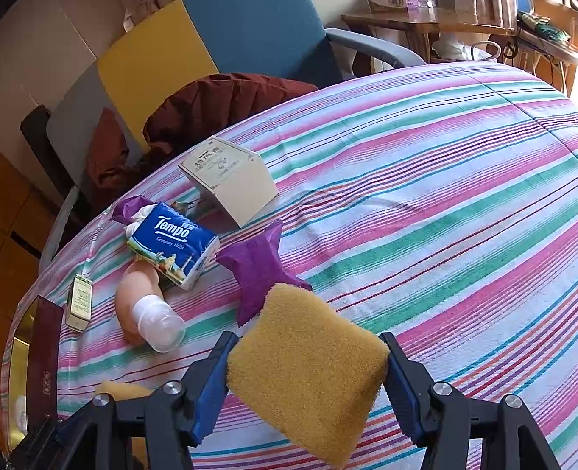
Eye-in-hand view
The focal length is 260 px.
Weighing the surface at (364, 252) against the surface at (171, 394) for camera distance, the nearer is the surface at (171, 394).
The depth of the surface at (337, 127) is 28.8 centimeters.
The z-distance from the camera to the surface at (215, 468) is 11.7 centimeters.
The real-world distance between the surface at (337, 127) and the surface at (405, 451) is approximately 31.3 centimeters.
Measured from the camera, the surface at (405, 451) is 9.4 centimeters away.
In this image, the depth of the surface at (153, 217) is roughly 22.1 centimeters.
